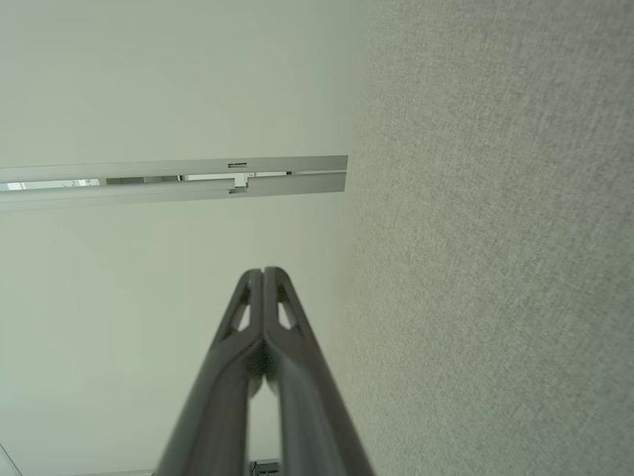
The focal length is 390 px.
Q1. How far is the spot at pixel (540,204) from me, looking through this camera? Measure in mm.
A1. 178 millimeters

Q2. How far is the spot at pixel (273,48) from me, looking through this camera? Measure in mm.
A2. 649 millimeters

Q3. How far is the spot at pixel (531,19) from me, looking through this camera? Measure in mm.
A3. 177 millimeters

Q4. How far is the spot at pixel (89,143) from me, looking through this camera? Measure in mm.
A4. 658 millimeters

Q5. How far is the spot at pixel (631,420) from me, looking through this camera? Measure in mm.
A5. 147 millimeters

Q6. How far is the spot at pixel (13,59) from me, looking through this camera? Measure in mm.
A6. 565 millimeters

